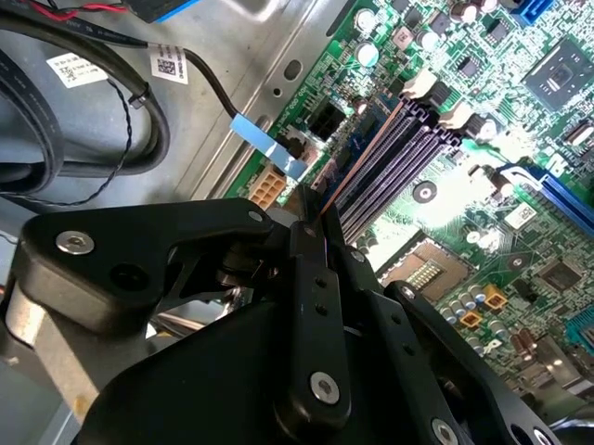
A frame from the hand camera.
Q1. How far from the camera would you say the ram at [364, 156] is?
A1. 153 mm

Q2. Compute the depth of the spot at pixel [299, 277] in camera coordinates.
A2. 90 mm

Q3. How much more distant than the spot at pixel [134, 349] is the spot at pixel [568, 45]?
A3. 82 mm

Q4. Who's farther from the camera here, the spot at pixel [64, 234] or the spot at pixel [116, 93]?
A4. the spot at pixel [116, 93]

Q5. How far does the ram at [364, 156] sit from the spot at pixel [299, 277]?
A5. 80 mm

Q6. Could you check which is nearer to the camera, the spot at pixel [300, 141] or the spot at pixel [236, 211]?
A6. the spot at pixel [236, 211]

